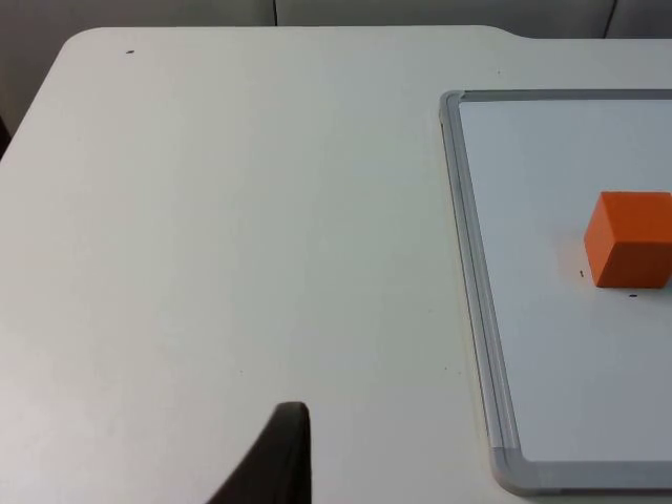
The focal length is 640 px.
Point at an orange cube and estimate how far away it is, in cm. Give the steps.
Location: (630, 239)
Endpoints: (627, 191), (627, 288)
Apparent size = 288 - 191 = 97 px
Real size ≈ 7.0 cm
Distance from the camera = focal length * real size / apparent size = 640 * 7.0 / 97 = 46.2 cm
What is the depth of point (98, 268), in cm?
50.4
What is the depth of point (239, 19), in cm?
78.8
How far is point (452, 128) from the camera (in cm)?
60.7
